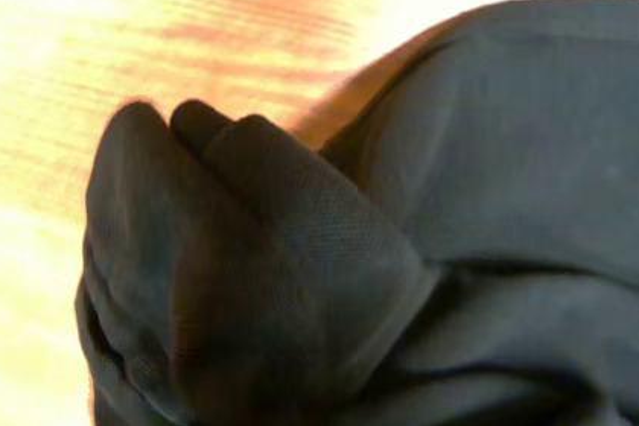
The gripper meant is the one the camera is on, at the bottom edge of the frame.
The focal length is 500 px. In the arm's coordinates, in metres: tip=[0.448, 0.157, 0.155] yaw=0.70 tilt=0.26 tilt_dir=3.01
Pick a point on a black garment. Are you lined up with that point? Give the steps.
Black garment: at (414, 321)
Going straight down, the gripper lands at: (318, 231)
Offset right in the image ≈ 0.046 m
Offset up in the image ≈ -0.031 m
Image right, in the arm's axes = (cos(yaw), sin(yaw)) = (cos(0.70), sin(0.70)) = (0.765, 0.644)
Image up, in the arm's axes = (-sin(yaw), cos(yaw)) = (-0.644, 0.765)
Move = offset right * image right + offset up * image up = 0.046 * (0.765, 0.644) + (-0.031) * (-0.644, 0.765) = (0.055, 0.006) m
Goal = tip + move = (0.448, 0.157) + (0.055, 0.006) = (0.503, 0.163) m
Length of the move = sqrt(0.055^2 + 0.006^2) = 0.055 m
Lined up (within 0.02 m)? 0.055 >= 0.02, so no
